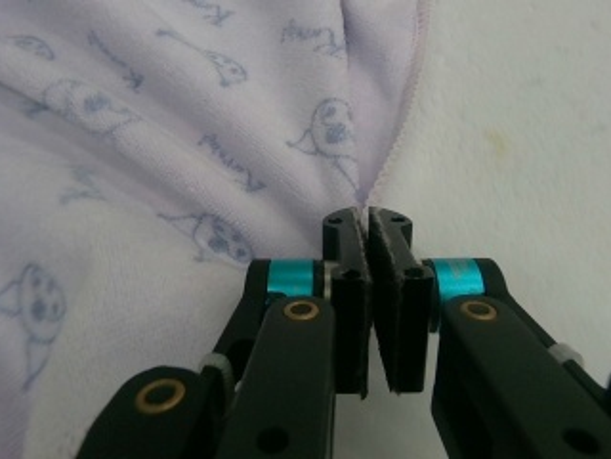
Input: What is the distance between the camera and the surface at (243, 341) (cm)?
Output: 6.9 cm
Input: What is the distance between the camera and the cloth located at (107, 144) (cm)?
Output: 10.8 cm
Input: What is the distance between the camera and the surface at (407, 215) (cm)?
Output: 12.1 cm
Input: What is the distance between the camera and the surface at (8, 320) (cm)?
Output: 9.3 cm
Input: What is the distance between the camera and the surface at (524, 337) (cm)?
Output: 6.0 cm
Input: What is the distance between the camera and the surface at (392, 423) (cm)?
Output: 9.8 cm
